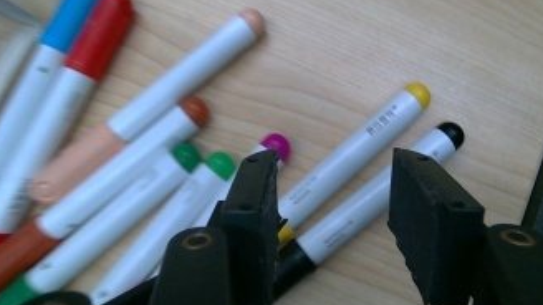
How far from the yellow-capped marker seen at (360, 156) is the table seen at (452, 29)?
Approx. 8 cm

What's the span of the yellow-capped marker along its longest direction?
Approx. 9 cm

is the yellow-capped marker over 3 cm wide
Nope

